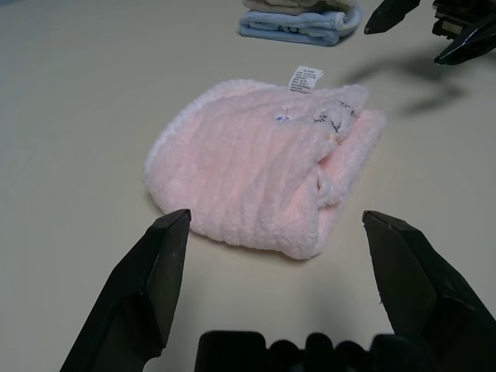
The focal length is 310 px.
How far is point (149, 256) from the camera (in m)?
0.085
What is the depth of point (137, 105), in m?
0.342
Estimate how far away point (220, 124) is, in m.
0.233
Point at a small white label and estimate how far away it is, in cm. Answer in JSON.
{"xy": [305, 77], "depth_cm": 27.6}
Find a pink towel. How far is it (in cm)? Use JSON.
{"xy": [264, 159], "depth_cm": 21.3}
